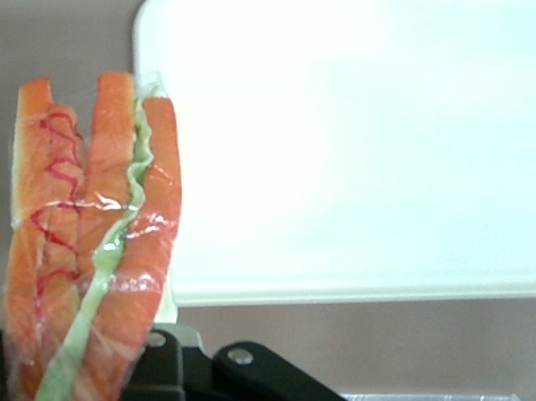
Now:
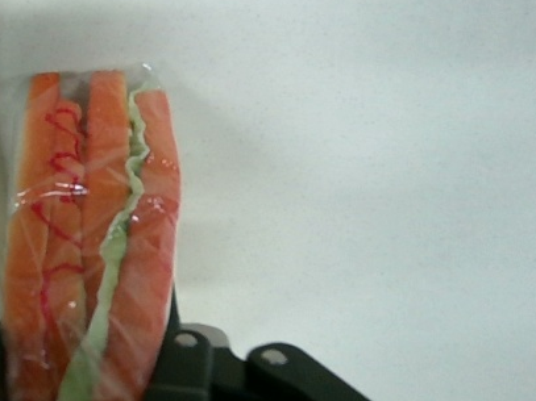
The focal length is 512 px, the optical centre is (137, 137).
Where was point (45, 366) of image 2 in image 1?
moved
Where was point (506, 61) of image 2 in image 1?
[407, 50]
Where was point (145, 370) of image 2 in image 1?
on the gripper
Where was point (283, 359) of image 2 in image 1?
on the gripper
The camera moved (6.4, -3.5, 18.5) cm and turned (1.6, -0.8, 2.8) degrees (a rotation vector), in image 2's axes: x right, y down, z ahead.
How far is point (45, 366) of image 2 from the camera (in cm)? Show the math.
In image 1: it moved, so can't triangulate
Estimated depth ≈ 10.4 cm
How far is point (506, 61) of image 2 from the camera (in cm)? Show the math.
In image 1: (407, 50)
Lens distortion: small
With the camera's turn undone = (407, 50) rotated by (-1.6, 0.8, -2.8) degrees = (411, 51)
Parallax in x = 411 − 506 = -95 px
Pixels from centre = 411 − 137 = 274 px
Depth = (focal length × move right − pixels from centre × move ahead) ÷ parallax = (512 × 6.4 − 274 × 18.5) ÷ (-95) = (3276.8 − 5069) ÷ (-95) = -1792.2 ÷ (-95) = 18.9 cm
